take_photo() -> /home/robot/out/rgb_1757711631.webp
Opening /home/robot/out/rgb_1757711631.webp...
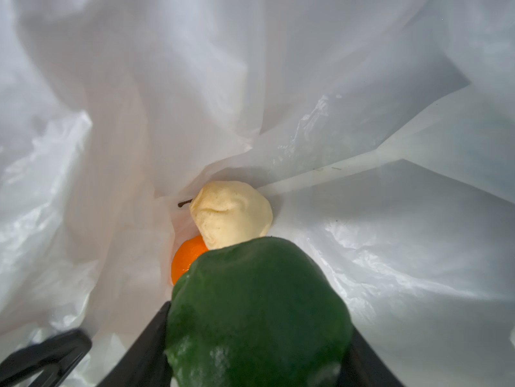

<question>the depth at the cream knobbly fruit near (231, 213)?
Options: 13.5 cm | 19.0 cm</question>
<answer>19.0 cm</answer>
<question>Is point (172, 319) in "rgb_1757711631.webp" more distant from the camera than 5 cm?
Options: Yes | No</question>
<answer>Yes</answer>
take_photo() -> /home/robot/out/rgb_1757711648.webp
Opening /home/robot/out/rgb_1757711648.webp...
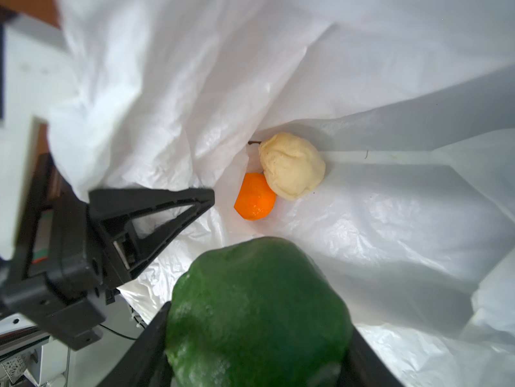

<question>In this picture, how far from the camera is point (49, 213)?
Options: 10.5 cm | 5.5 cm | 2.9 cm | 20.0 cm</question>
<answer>10.5 cm</answer>
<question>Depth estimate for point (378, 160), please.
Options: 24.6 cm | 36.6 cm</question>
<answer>24.6 cm</answer>
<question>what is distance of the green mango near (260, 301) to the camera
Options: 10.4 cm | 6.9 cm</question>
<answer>6.9 cm</answer>
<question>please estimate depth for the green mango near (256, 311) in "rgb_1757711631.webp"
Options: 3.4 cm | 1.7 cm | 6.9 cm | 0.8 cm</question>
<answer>6.9 cm</answer>
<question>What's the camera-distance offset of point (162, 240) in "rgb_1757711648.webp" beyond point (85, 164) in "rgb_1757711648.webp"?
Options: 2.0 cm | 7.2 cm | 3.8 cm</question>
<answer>7.2 cm</answer>
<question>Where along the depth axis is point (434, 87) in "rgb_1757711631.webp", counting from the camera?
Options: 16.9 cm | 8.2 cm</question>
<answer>16.9 cm</answer>
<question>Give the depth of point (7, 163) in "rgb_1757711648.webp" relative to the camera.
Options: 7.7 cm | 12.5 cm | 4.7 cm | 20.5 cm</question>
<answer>7.7 cm</answer>
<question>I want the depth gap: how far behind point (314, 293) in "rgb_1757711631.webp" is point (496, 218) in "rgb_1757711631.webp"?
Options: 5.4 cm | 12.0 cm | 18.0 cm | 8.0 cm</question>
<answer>8.0 cm</answer>
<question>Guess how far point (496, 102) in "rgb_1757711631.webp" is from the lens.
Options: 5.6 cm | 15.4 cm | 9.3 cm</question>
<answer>15.4 cm</answer>
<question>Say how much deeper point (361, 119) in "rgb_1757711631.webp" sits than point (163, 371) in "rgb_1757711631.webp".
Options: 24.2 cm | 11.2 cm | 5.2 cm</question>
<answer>11.2 cm</answer>
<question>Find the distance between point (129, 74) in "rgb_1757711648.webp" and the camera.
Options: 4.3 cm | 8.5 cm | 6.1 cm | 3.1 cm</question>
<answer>6.1 cm</answer>
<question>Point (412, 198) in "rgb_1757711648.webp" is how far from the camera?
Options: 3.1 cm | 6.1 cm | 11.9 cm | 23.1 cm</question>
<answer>23.1 cm</answer>
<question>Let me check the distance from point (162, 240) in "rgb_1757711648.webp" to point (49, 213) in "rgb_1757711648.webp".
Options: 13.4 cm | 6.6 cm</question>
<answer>6.6 cm</answer>
